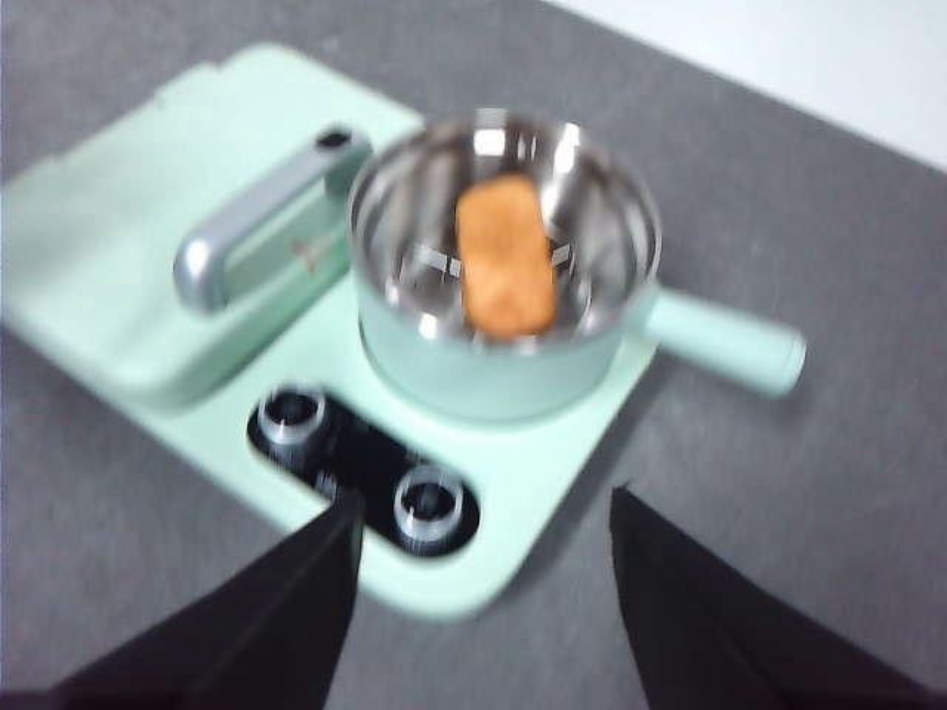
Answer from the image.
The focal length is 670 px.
Which sideways move, left or right, lines the gripper up with the orange-brown potato located at (506,255)?
right
If the gripper moved straight forward, would it pass the small steamer located at (497,346) at a distance of at most 1 centimetre? Yes or no?
no
